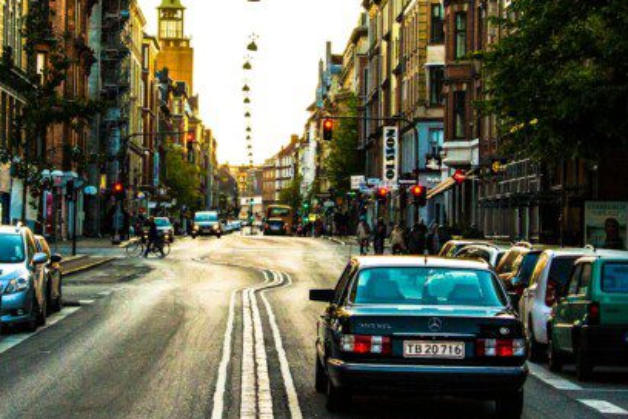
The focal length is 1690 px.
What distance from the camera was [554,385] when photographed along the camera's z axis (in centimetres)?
1965

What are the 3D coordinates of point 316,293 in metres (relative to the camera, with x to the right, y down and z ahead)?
(0.02, 0.85, 17.21)

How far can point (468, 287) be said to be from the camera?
15.9 meters

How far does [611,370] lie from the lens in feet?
74.3

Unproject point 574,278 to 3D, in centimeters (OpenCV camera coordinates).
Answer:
(329, 86, 2140)

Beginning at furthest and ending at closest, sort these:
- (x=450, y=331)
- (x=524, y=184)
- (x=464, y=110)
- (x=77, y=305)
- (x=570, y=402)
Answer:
(x=464, y=110) > (x=524, y=184) > (x=77, y=305) > (x=570, y=402) > (x=450, y=331)

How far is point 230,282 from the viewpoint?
4801cm

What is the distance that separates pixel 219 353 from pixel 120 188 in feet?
156

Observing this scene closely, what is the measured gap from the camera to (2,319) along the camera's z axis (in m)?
26.3

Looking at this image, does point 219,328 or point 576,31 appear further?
point 576,31

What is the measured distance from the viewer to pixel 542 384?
19838mm

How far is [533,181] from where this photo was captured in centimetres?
6139

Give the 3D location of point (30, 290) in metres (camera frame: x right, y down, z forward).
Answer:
(-4.61, 1.31, 27.34)

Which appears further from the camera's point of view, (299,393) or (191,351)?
(191,351)

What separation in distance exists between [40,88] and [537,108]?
1068 inches

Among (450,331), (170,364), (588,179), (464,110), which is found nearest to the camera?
(450,331)

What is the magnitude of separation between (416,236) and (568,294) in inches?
1515

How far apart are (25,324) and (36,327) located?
41.1 inches

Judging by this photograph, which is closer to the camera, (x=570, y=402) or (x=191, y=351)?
(x=570, y=402)

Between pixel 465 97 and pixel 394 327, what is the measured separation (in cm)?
6243

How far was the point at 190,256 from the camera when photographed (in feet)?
240

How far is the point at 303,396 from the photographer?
16.9 meters

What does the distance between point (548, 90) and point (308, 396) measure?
71.7 ft
